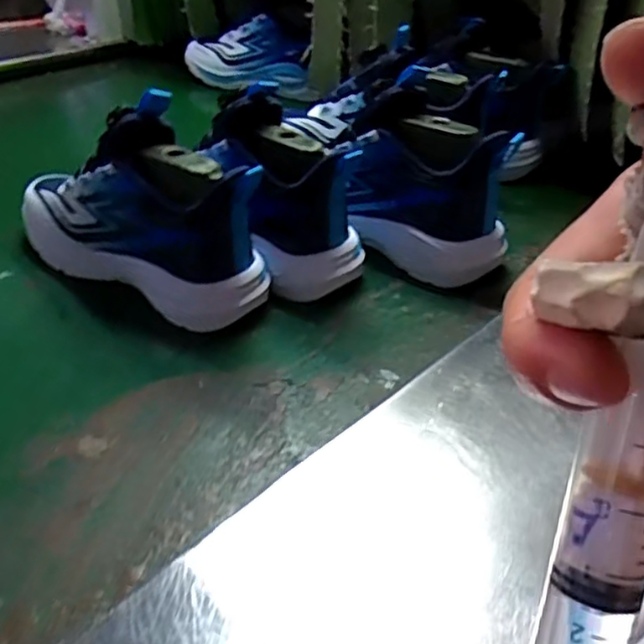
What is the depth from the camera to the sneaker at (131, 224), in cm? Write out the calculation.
Edges: (39, 175), (236, 321)
Actual size parallel to the image plane: about 18.1 cm
Apparent size = sqrt((236 - 39)^2 + (321 - 175)^2) = 245 px
Focal length: about 660 px
Distance from the camera = focal length * actual size / apparent size = 660 * 18.1 / 245 = 48.8 cm
